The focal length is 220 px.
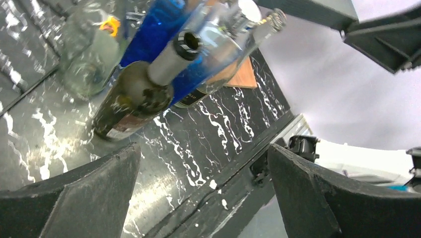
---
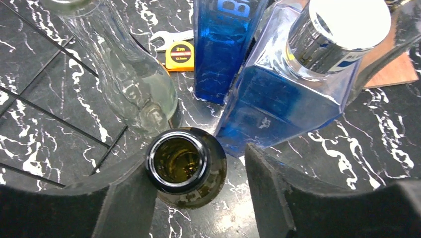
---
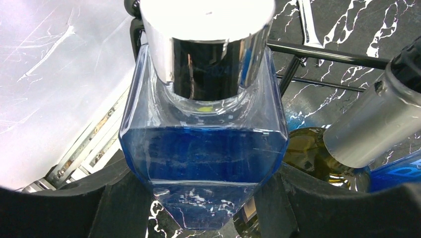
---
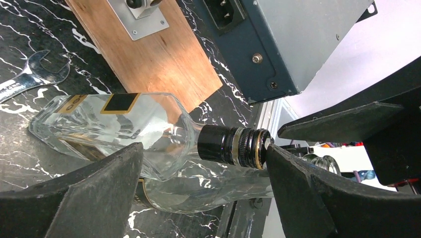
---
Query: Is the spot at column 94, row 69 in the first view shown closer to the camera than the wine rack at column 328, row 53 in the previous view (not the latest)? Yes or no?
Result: no
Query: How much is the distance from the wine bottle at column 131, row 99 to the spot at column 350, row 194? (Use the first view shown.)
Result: roughly 9.4 inches
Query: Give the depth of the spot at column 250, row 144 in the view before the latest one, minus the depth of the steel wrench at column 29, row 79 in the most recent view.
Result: -8.2 inches
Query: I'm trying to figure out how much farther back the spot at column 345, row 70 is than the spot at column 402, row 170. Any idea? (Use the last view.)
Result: roughly 17.5 inches
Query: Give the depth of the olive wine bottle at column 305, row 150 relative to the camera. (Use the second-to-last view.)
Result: roughly 5.8 inches
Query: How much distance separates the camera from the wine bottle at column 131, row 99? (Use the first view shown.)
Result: roughly 10.1 inches
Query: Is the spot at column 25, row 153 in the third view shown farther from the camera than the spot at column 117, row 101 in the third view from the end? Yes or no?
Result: yes
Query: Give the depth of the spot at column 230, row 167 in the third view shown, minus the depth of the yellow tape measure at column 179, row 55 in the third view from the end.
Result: -12.6 inches
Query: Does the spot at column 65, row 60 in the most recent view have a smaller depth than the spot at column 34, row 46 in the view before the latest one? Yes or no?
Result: no
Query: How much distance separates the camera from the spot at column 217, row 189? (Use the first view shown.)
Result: roughly 20.6 inches
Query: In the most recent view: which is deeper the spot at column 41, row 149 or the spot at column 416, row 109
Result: the spot at column 41, row 149
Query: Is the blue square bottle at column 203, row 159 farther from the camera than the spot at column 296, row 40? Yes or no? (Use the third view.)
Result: no
